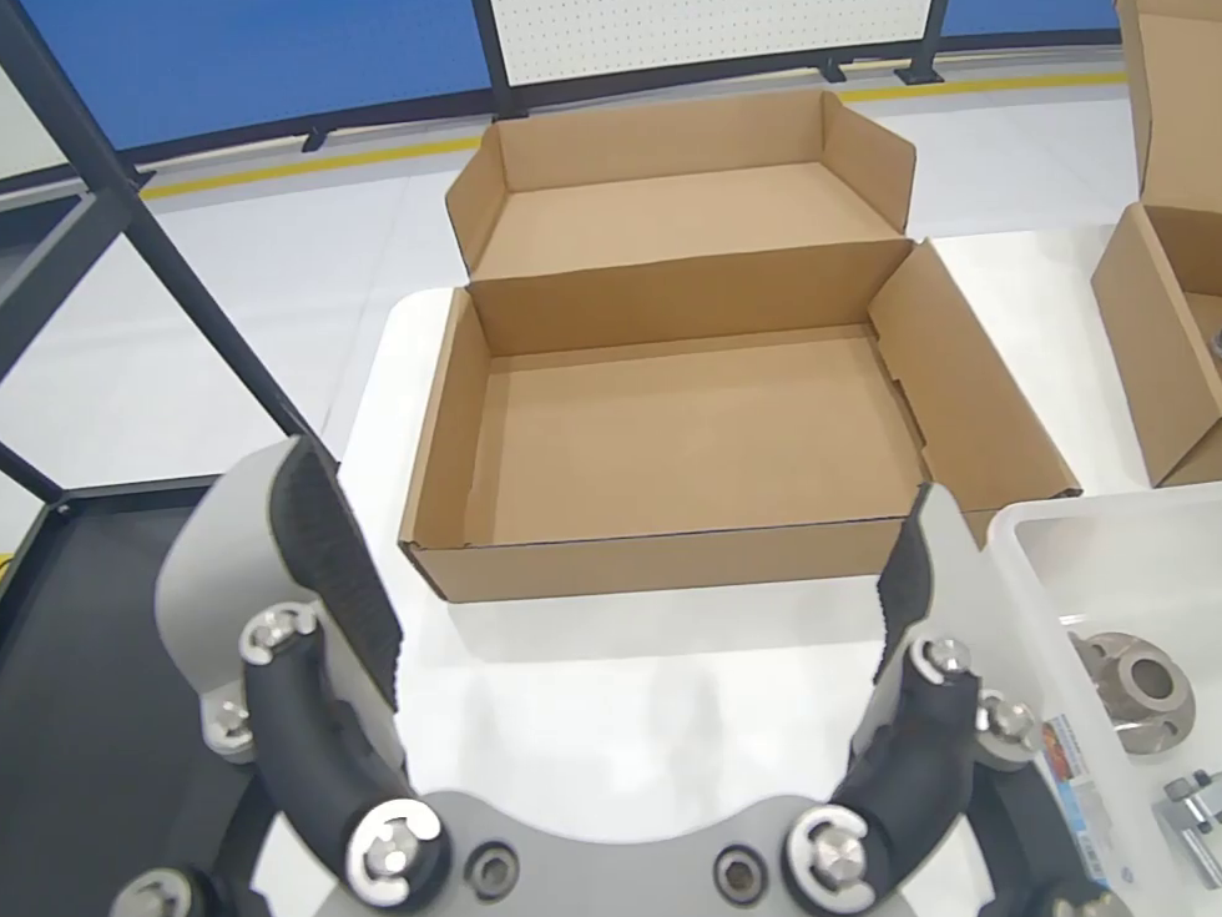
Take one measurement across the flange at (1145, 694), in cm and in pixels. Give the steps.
True size ≈ 5.5 cm
Edges: (1115, 632), (1171, 746)
Size in pixels = √((1171 − 1115)² + (746 − 632)²) = 127 px
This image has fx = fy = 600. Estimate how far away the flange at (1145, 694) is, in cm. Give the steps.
Depth = focal length × true size / size in pixels = 600 × 5.5 / 127 = 26.0 cm
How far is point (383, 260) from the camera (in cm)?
155.8
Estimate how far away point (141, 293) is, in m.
1.56
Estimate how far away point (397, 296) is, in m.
1.46
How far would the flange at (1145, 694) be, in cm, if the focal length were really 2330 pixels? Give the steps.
Depth = focal length × true size / size in pixels = 2330 × 5.5 / 127 = 100.9 cm
